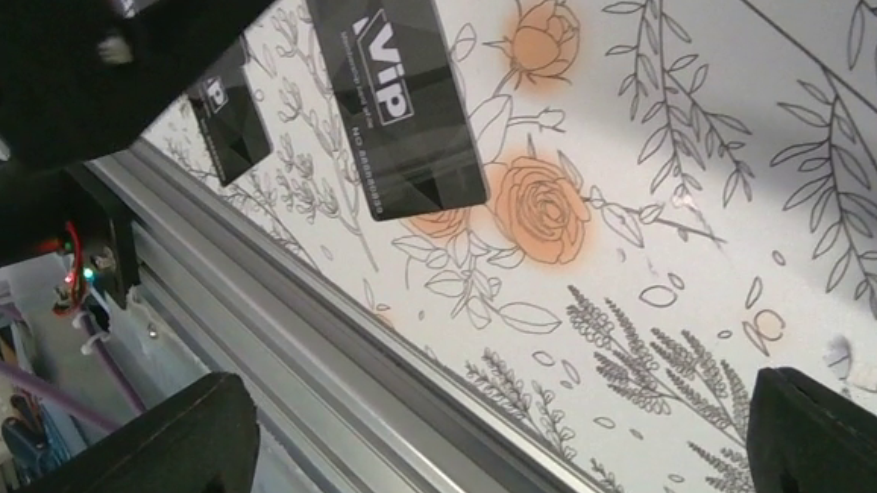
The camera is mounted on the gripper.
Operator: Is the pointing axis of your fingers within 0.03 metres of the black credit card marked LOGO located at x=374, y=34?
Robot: No.
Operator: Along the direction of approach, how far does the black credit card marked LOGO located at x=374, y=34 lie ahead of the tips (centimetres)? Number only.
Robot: 10.8
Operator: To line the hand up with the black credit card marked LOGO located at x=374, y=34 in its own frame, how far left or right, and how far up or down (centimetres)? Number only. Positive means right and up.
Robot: (-3.9, 2.9)
